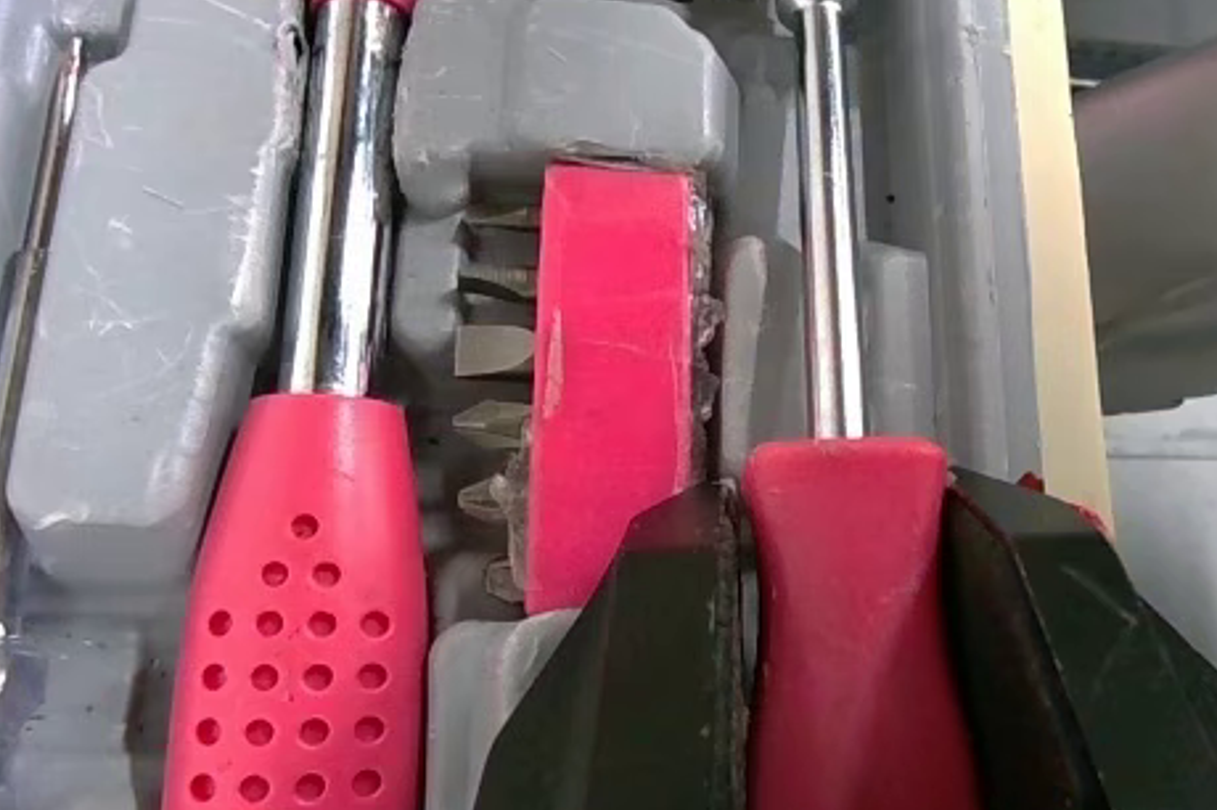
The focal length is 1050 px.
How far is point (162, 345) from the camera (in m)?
0.101
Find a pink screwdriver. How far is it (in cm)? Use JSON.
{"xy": [816, 88], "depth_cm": 11.6}
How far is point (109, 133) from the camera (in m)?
0.104
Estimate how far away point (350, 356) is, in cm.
10.3
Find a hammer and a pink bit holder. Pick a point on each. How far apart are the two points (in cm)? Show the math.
Hammer: pixel (289, 673), depth ~ 9.3 cm
Pink bit holder: pixel (617, 356), depth ~ 10.7 cm
Gap in the image plane ~ 4.0 cm
Depth gap = 10.7 - 9.3 = 1.4 cm
Straight-line distance = sqrt(gap in the image plane**2 + depth gap**2) = sqrt(4.0**2 + 1.4**2) = 4.2 cm
